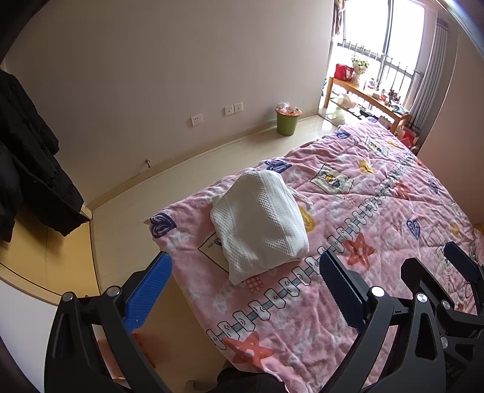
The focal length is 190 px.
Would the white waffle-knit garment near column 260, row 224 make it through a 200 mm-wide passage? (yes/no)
no
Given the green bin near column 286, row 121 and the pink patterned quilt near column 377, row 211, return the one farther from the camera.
the green bin
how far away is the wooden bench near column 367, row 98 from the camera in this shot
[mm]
1534 mm
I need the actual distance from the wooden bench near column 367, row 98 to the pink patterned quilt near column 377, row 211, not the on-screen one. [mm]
1675 mm
